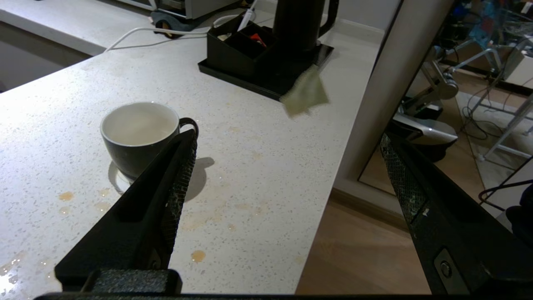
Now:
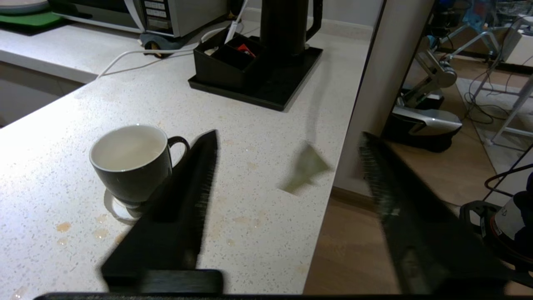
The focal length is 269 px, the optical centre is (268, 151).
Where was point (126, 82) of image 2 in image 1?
[135, 59]
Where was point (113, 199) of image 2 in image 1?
[117, 173]
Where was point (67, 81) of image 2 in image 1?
[73, 51]
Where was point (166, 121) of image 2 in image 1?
[173, 102]
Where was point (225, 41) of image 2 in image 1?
[239, 29]
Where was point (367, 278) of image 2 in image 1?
[350, 277]
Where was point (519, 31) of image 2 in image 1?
[523, 51]
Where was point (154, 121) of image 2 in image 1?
[161, 101]
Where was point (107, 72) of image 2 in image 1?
[115, 47]
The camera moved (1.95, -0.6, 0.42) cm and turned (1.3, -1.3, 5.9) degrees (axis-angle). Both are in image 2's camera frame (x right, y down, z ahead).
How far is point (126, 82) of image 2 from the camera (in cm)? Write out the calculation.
Same point in image 1: (135, 59)
Lens distortion: small
Without the rotation = (135, 59) rotated by (-1.3, 1.3, -5.9) degrees = (135, 80)
Shift in x = 135 - 126 = 9 px, too small to triangulate
Estimated depth ≈ 64.3 cm
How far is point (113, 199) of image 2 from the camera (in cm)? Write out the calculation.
Same point in image 1: (117, 173)
Lens distortion: small
Without the rotation = (117, 173) rotated by (-1.3, 1.3, -5.9) degrees = (128, 194)
Shift in x = 128 - 113 = 15 px
Pixels from centre = 128 - 268 = -140 px
Depth = (focal length · move right - pixels from centre · move ahead) / shift = (269 · 1.95 - (-140) · 0.42) / 15 = (524.55 - (-58.8)) / 15 = 583.35 / 15 = 38.9 cm
